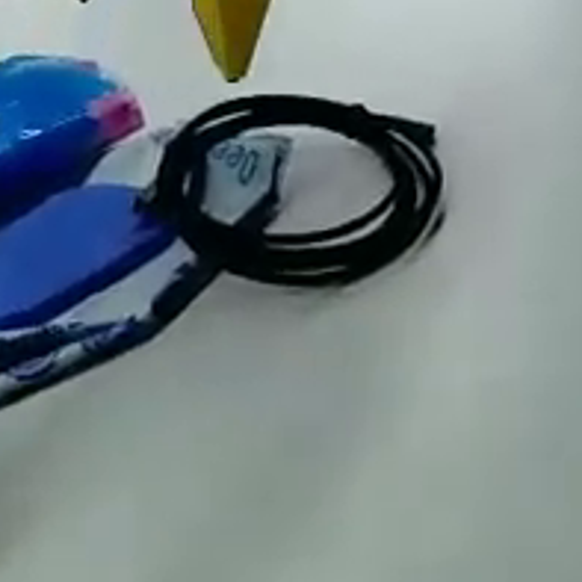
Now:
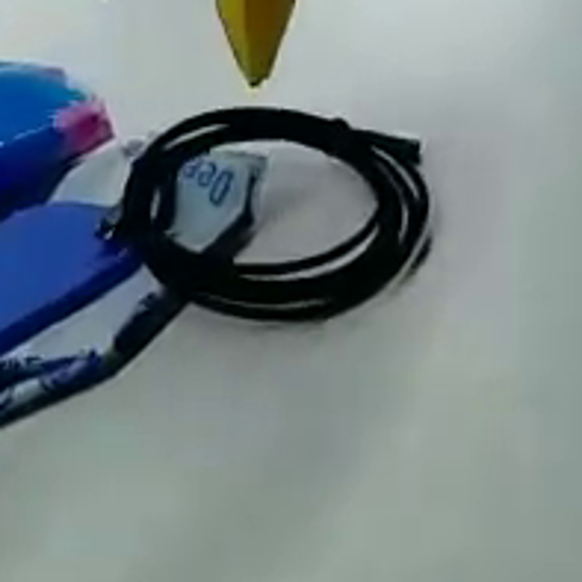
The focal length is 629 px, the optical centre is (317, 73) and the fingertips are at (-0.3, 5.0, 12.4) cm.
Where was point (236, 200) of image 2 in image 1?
[262, 179]
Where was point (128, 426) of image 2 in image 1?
[156, 402]
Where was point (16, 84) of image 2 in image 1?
[51, 76]
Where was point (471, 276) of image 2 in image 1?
[482, 247]
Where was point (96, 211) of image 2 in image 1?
[129, 191]
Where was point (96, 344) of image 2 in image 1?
[134, 310]
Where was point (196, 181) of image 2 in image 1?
[225, 162]
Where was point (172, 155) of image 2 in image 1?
[202, 139]
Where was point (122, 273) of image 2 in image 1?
[157, 247]
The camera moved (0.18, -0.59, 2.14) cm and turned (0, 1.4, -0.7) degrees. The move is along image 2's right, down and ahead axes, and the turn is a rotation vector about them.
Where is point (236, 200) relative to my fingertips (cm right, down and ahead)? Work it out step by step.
Match in image 1: (262, 179)
Lens distortion: small
Corrected for the turn = (262, 179) rotated by (0, -1.4, 0.7) degrees = (245, 178)
Shift in y = 178 − 200 = -22 px
Pixels from centre = 178 − 73 = 105 px
Depth = (focal length × move down − pixels from centre × move ahead) ÷ shift = (629 × (-0.59) − 105 × 2.14) ÷ (-22) = (-371.11 − 224.7) ÷ (-22) = -595.81 ÷ (-22) = 27.1 cm
Right of the camera ≈ -3.6 cm
Down from the camera ≈ 5.6 cm
From the fingertips = (right, down, depth) − fingertips = (-3.6, 5.6, 27.1) − (-0.3, 5.0, 12.4) = (-3.3, 0.6, 14.7) cm
Between the fingers? no
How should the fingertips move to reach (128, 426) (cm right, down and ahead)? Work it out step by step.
Match in image 1: (156, 402)
Lens distortion: too large to triangulate
Estimated depth ≈ 17.1 cm
Right of the camera ≈ -6.0 cm
Down from the camera ≈ 11.2 cm
From the fingertips = (right, down, depth) − fingertips = (-6.0, 11.2, 17.1) − (-0.3, 5.0, 12.4) = (-5.7, 6.2, 4.7) cm
Between the fingers? no
